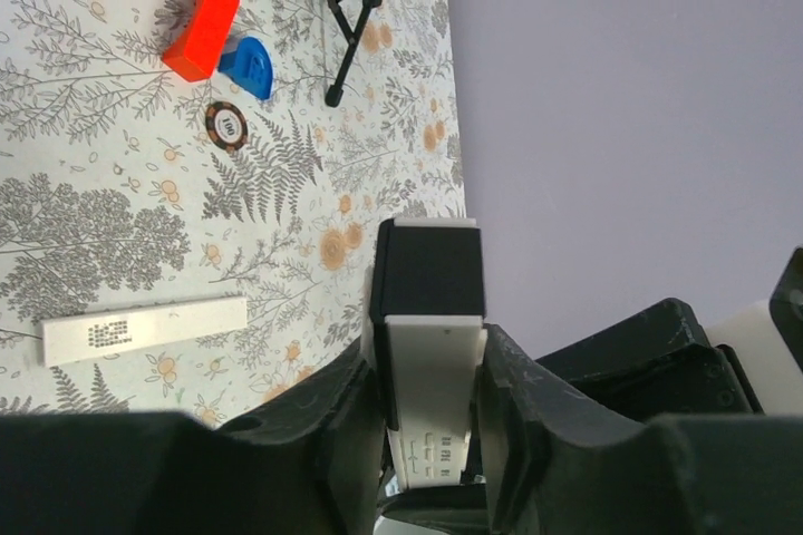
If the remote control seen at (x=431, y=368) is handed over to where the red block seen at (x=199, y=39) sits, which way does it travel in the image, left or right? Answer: Left.
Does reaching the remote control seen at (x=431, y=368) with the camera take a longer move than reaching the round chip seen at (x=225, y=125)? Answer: No.
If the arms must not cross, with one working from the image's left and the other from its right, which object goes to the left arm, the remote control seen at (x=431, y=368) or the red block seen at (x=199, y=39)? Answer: The red block.
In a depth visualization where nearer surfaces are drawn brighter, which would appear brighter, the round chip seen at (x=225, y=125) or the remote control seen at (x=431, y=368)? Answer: The remote control.
